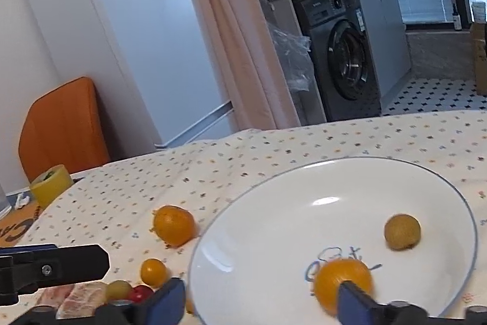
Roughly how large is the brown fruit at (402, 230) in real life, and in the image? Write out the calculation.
Real size ~ 2.8 cm
Edges: (402, 213), (402, 251)
Size in pixels = 251 - 213 = 38 px
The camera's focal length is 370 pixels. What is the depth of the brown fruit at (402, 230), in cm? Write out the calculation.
Depth = focal length * real size / size in pixels = 370 * 2.8 / 38 = 27.3 cm
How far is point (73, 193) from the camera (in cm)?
57.3
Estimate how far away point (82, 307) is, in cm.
30.4
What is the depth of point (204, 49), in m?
1.17
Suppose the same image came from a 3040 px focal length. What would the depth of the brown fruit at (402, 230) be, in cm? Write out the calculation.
Depth = focal length * real size / size in pixels = 3040 * 2.8 / 38 = 224.0 cm
